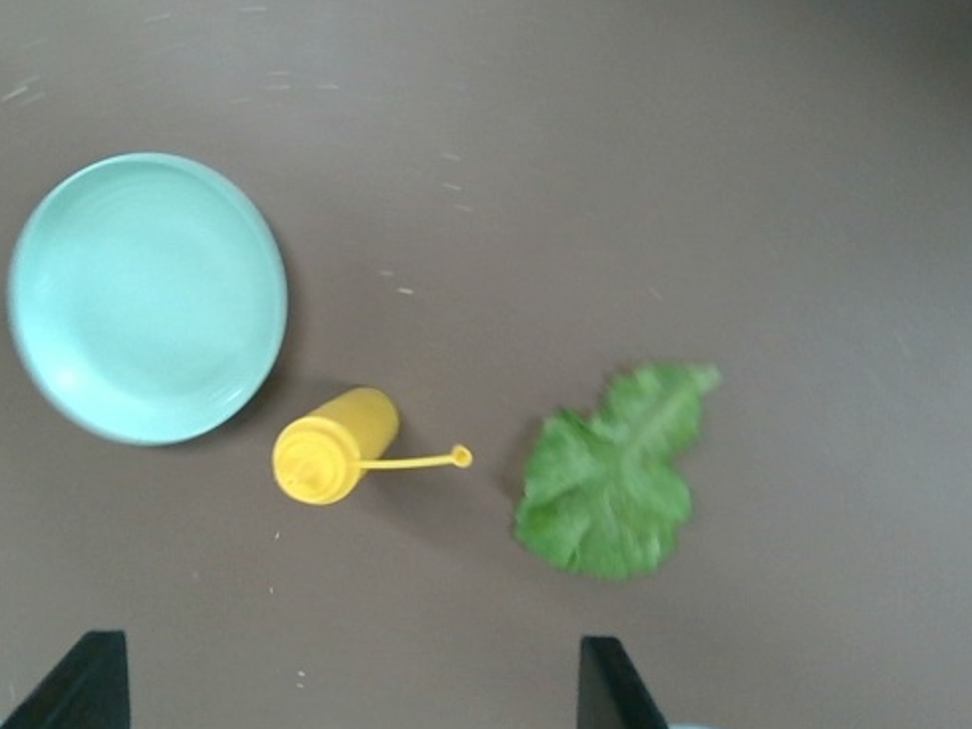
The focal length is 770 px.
| sideways offset of the lettuce from fingertips | 146 millimeters right |
| forward gap from the fingertips along the approach axis to the lettuce | 335 millimeters |
